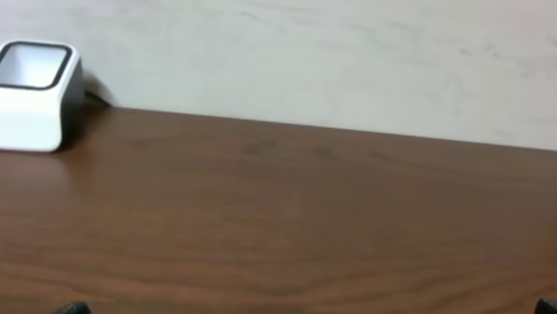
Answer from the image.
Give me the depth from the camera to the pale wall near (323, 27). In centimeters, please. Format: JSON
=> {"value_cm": 56.6}
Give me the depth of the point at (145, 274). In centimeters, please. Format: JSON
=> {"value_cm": 33.4}
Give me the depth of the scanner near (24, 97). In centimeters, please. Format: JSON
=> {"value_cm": 45.8}
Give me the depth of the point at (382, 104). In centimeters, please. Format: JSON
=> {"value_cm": 61.3}
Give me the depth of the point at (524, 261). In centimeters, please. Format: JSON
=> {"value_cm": 39.2}
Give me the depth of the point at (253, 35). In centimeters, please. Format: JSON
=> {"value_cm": 56.9}
